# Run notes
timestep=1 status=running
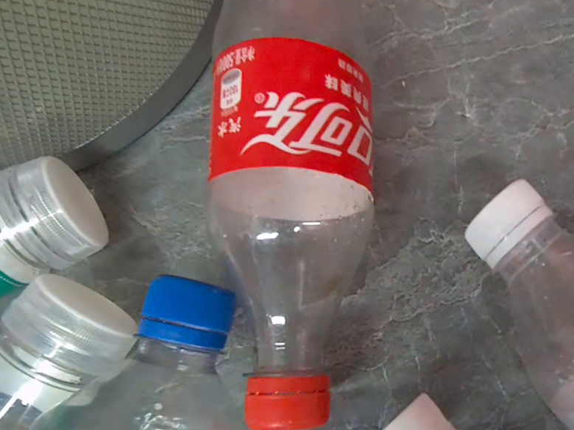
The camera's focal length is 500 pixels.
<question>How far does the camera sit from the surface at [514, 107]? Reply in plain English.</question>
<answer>The depth of the surface at [514, 107] is 22.3 centimeters.</answer>
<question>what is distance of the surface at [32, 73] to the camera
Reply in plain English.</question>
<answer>The depth of the surface at [32, 73] is 22.3 centimeters.</answer>
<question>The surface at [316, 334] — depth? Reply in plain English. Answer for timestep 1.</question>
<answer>Seen from the camera, the surface at [316, 334] lies at a depth of 19.1 centimeters.</answer>
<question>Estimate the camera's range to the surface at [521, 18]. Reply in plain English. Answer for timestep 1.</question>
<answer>The depth of the surface at [521, 18] is 23.4 centimeters.</answer>
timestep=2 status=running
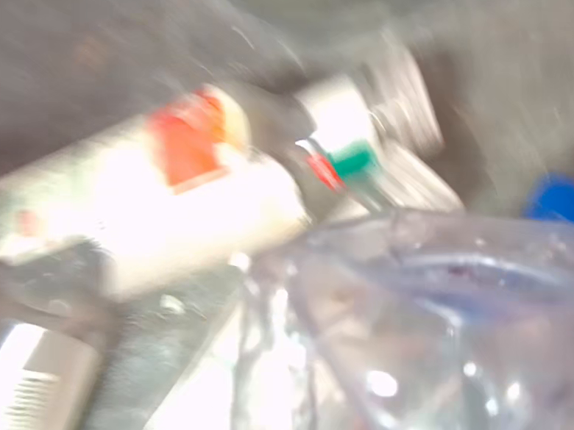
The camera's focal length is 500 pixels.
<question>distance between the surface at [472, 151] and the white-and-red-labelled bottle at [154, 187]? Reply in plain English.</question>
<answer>Measured in 3D, the distance from the surface at [472, 151] to the white-and-red-labelled bottle at [154, 187] is 14.1 centimeters.</answer>
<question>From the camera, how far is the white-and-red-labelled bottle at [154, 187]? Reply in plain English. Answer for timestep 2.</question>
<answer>The white-and-red-labelled bottle at [154, 187] has a depth from the camera of 23.6 centimeters.</answer>
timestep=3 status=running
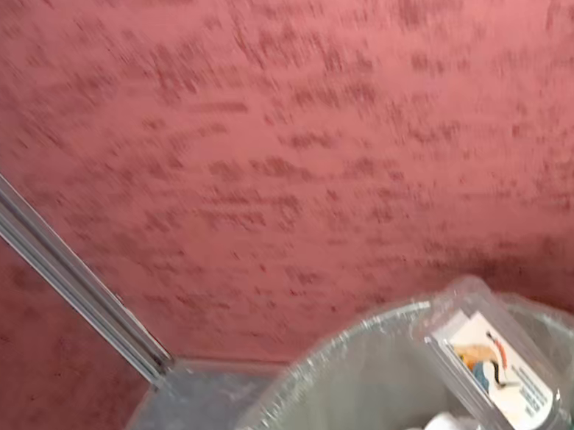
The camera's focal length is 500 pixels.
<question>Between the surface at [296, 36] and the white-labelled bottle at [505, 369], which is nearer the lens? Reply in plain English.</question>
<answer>Of the white-labelled bottle at [505, 369] and the surface at [296, 36], the camera is closer to the white-labelled bottle at [505, 369].</answer>
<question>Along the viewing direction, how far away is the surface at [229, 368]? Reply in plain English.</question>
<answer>The distance from the camera to the surface at [229, 368] is 79.4 centimeters.</answer>
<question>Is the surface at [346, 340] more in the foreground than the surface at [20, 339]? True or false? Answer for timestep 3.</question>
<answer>true</answer>
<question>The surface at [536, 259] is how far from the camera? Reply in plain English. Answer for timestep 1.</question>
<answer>The surface at [536, 259] lies at roughly 16.3 centimeters from the camera.</answer>
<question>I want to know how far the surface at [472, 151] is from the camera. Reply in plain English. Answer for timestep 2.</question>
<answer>The distance from the camera to the surface at [472, 151] comes out to 23.2 centimeters.</answer>
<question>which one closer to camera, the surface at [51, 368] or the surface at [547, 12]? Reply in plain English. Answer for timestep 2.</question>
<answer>Between the surface at [51, 368] and the surface at [547, 12], the lens is nearest to the surface at [547, 12].</answer>
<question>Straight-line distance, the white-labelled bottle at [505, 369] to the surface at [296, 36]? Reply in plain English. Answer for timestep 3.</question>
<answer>The Euclidean distance from the white-labelled bottle at [505, 369] to the surface at [296, 36] measures 28.0 centimeters.</answer>
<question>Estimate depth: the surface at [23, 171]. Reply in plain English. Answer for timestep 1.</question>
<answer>The distance between the lens and the surface at [23, 171] is 23.5 centimeters.</answer>
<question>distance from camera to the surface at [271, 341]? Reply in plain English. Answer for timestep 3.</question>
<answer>Seen from the camera, the surface at [271, 341] lies at a depth of 74.1 centimeters.</answer>
